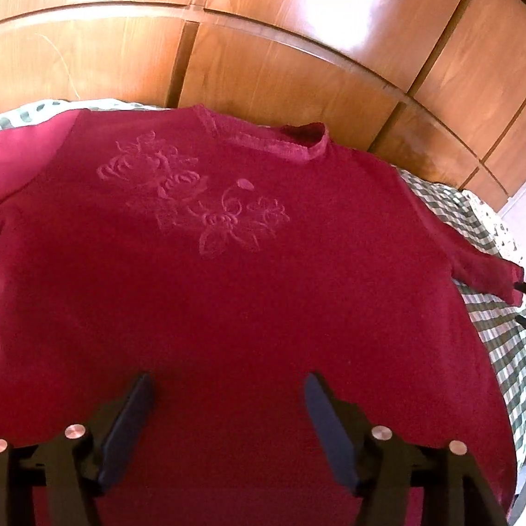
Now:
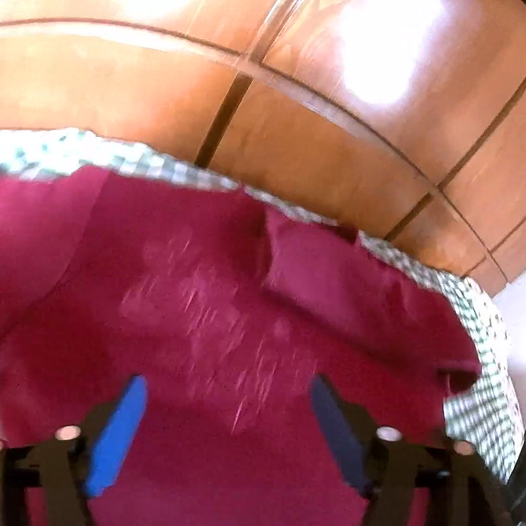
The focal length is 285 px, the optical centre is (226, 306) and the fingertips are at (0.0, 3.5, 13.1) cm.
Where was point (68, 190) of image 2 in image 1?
[46, 128]
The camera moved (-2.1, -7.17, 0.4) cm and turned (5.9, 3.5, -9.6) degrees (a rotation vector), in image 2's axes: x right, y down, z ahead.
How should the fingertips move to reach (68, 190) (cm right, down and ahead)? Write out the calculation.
Same point in image 1: (46, 128)
Lens distortion: too large to triangulate
Depth ≈ 17.0 cm
Right of the camera ≈ -11.4 cm
Down from the camera ≈ -8.4 cm
From the fingertips = (right, down, depth) − fingertips = (-11.4, -8.4, 17.0) − (0.0, 3.5, 13.1) = (-11.4, -11.9, 3.9) cm
If I closed now, would that point be between the fingertips? no
